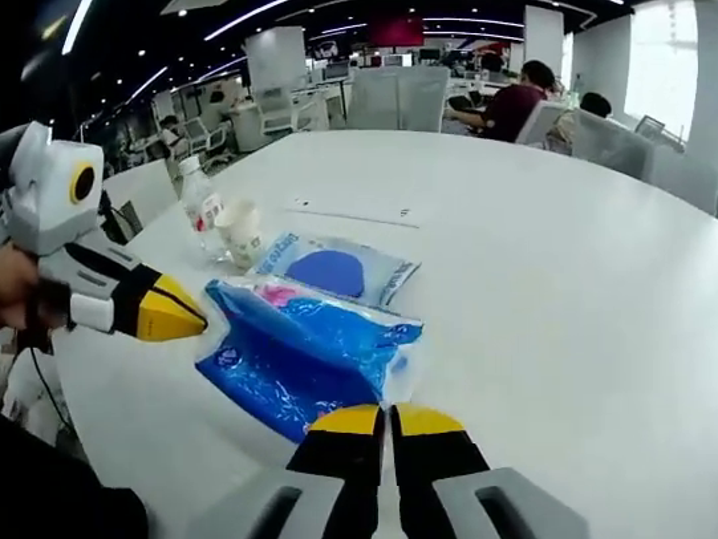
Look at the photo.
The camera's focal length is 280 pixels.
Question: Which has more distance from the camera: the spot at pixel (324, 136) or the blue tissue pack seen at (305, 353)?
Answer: the spot at pixel (324, 136)

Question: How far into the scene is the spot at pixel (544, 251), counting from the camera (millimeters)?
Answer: 368 mm

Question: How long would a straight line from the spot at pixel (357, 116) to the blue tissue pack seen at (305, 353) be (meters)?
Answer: 1.222 m

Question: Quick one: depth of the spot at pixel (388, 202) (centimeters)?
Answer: 52.3 cm

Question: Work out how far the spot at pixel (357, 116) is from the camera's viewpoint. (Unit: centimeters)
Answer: 112.0 cm

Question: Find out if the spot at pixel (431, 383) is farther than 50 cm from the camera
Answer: no

